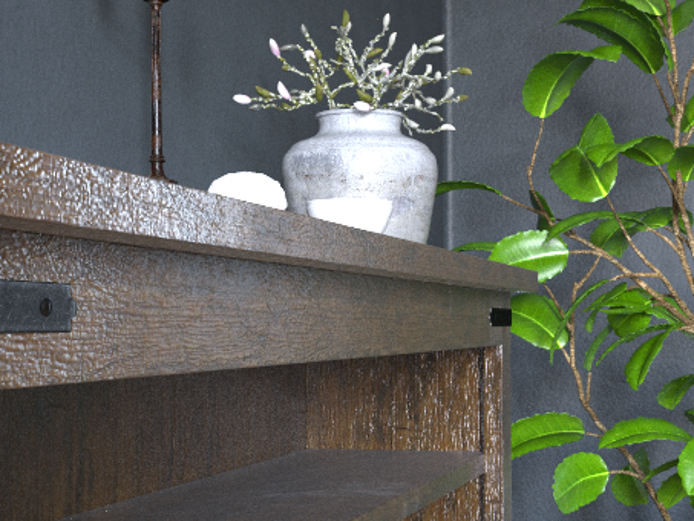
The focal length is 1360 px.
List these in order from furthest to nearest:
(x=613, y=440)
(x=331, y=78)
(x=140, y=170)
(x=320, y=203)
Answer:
(x=331, y=78), (x=613, y=440), (x=140, y=170), (x=320, y=203)

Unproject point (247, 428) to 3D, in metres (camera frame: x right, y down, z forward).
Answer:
(-0.16, 0.28, 2.23)

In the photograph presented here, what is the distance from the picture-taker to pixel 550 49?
12.5ft

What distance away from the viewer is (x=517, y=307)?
301 cm

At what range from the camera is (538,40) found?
3835 mm

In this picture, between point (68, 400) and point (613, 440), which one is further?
point (613, 440)

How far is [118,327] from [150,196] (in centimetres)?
11

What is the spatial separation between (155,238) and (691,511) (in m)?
3.04

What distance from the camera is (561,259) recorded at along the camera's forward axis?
8.96 ft

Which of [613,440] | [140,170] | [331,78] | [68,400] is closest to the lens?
[68,400]

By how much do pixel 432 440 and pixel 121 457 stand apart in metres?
0.80

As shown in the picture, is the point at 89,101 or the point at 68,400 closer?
the point at 68,400

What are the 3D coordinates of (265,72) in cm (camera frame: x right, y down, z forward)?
(-14, -34, 249)

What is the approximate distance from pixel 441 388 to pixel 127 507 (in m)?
0.86

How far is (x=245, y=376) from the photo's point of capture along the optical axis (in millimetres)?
2228

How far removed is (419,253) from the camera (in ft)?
5.23

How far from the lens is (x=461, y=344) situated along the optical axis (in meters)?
2.04

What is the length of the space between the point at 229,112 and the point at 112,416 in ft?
2.33

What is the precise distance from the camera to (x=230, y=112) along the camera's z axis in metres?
2.31

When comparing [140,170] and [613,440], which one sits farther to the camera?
[613,440]

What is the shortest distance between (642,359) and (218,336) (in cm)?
158

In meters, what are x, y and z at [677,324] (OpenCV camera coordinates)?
(0.64, 0.12, 2.59)

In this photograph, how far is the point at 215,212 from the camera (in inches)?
39.2
